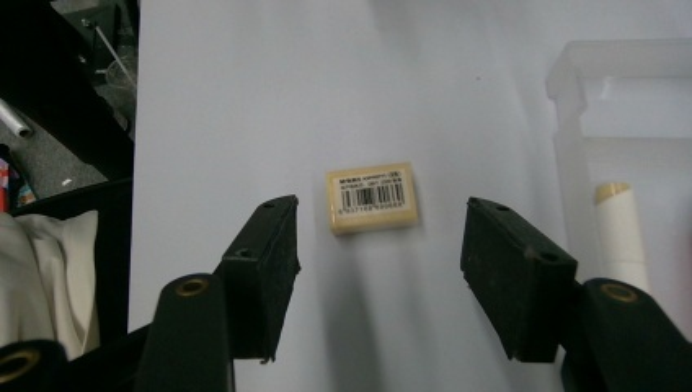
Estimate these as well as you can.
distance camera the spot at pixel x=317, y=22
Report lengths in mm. 179mm
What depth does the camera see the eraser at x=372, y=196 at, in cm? 13cm
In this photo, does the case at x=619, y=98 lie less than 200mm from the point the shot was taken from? yes
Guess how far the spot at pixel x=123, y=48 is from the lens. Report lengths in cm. 111cm
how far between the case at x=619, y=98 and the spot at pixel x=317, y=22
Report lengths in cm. 14cm
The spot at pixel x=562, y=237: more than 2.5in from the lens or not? yes
